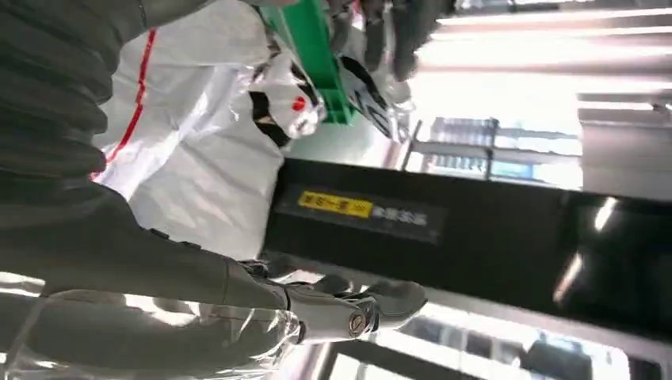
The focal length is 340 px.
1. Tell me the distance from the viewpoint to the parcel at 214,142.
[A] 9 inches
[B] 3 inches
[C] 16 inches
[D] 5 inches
[C]
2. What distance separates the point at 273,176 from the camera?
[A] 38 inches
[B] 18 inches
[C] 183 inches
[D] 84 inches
[B]
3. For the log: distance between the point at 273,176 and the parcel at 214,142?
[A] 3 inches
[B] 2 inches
[A]
